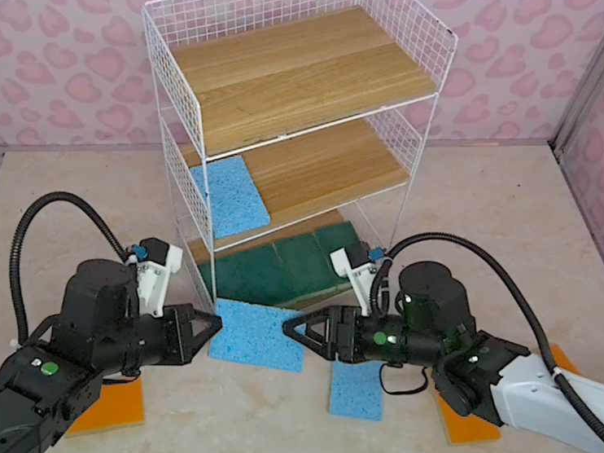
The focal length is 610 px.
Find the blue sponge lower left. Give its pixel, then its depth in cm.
(236, 202), 80.4 cm
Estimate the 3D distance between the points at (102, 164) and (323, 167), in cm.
52.2
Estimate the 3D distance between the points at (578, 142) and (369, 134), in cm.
59.1
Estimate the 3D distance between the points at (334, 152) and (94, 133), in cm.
57.9
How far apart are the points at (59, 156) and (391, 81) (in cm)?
73.8
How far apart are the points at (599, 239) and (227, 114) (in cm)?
84.2
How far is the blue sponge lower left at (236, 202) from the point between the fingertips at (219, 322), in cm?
15.6
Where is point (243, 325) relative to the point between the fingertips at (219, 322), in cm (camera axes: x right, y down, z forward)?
3.1, 0.5, 0.2
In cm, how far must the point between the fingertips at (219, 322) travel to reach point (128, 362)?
15.2
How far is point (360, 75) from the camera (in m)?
0.734
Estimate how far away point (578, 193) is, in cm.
121.6
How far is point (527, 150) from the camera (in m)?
1.236
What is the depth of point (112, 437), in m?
0.872
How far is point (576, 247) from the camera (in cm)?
107.7
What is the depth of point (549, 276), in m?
1.040
